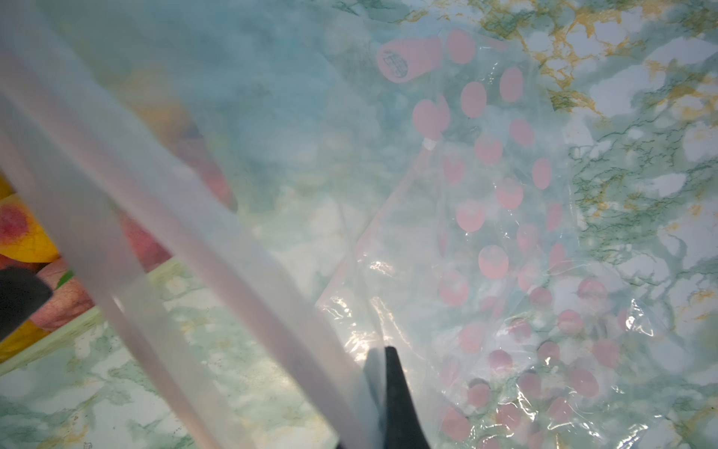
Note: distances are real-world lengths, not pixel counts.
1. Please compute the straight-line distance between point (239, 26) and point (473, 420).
As the crow flies, point (239, 26) to point (473, 420) is 0.477 m.
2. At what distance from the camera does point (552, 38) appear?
The distance between the lens and point (552, 38) is 0.294 m.
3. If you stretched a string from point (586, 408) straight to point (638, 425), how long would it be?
The straight-line distance between point (586, 408) and point (638, 425) is 0.066 m.
